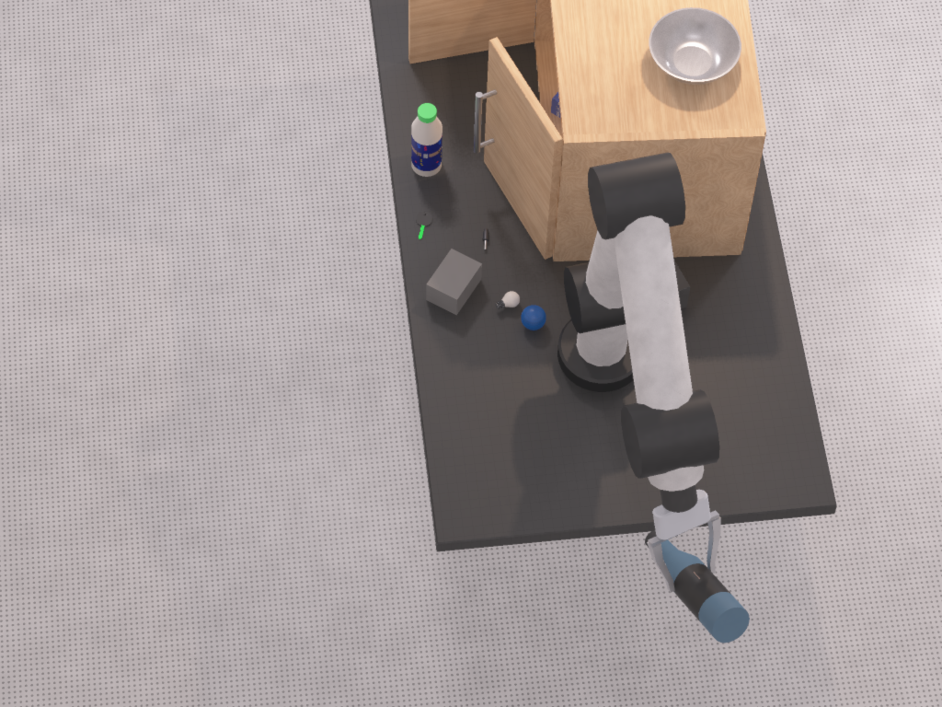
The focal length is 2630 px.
Going straight from the ball at (x=534, y=318) to the bulb at (x=509, y=300) covers 0.2 feet.
Relative to the camera, the ball at (x=534, y=318) sits at a depth of 13.6 feet.
Of the bulb at (x=509, y=300) and the spot at (x=758, y=3), the lower depth value goes to the bulb at (x=509, y=300).
The distance between the lens and the block at (x=453, y=282) is 13.6 feet.
The bowl at (x=695, y=45) sits 13.3 feet from the camera.
